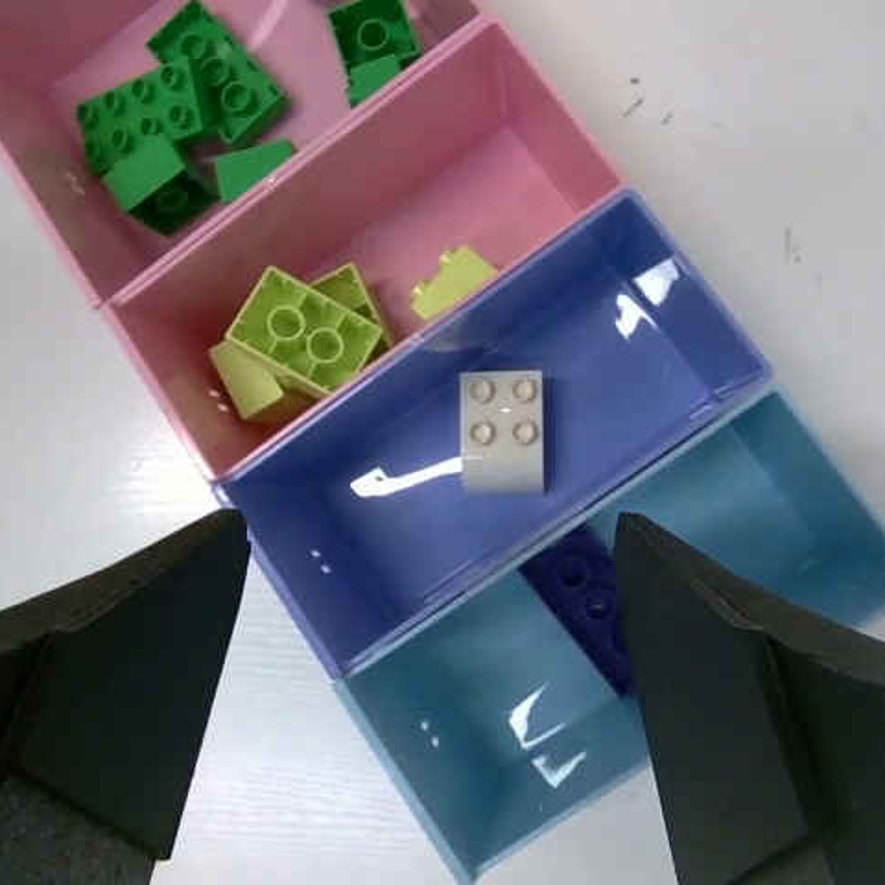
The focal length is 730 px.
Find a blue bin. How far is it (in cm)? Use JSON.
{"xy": [371, 533], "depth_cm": 29.9}
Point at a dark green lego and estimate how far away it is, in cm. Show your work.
Location: (153, 183)
Edge pixels: (127, 211), (192, 162)
Apparent span = √((192 - 127)² + (211 - 162)²) = 81 px
Real span ≈ 3.3 cm
Distance = focal length × real span / apparent span = 730 × 3.3 / 81 = 29.7 cm
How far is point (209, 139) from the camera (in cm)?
31.6
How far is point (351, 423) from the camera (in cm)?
26.3
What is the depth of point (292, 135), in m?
0.314
